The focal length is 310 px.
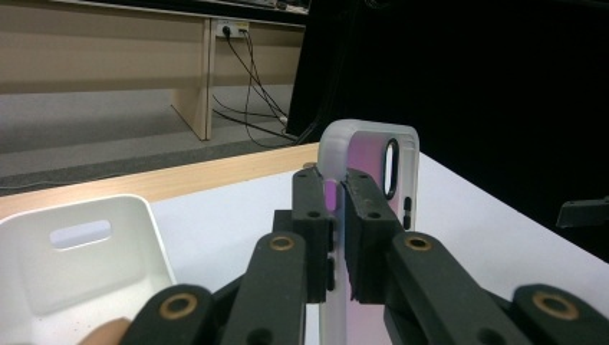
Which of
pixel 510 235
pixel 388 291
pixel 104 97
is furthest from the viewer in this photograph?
pixel 104 97

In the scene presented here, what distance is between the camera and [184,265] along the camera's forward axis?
12.44 inches

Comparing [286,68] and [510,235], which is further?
[286,68]

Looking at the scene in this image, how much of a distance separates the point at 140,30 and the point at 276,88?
31.39 inches

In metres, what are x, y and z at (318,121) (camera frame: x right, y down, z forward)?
(0.081, -0.264, 1.627)

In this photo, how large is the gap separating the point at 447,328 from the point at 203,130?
6.173 feet

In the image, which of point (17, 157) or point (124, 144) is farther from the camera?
point (124, 144)

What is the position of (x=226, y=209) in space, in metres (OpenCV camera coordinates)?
(-0.099, 0.048, 0.403)

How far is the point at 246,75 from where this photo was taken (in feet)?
5.735

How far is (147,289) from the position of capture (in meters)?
0.288

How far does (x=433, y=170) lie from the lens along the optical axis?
607 mm

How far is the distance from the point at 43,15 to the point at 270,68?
102.3 centimetres

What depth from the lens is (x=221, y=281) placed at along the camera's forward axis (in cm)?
31.0

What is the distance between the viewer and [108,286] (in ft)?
0.916

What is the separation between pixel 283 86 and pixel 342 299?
1.934 meters

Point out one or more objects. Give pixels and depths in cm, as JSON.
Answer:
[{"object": "case", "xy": [365, 151], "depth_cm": 13.6}]

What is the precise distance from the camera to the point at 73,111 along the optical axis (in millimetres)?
1851

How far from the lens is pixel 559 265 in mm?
434
